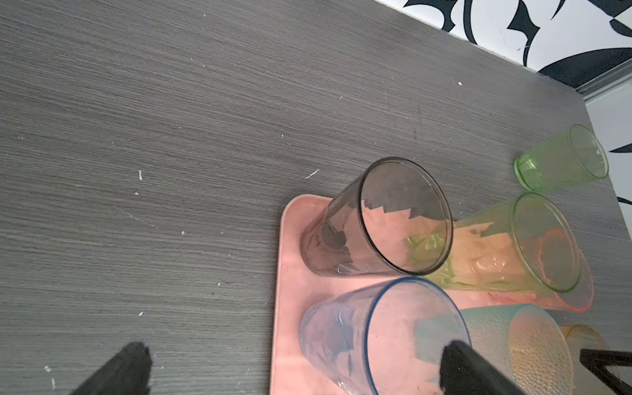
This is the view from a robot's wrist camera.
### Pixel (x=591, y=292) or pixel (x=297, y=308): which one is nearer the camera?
pixel (x=297, y=308)

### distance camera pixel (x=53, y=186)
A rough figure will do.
25 centimeters

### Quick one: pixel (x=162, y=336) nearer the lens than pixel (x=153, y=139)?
yes

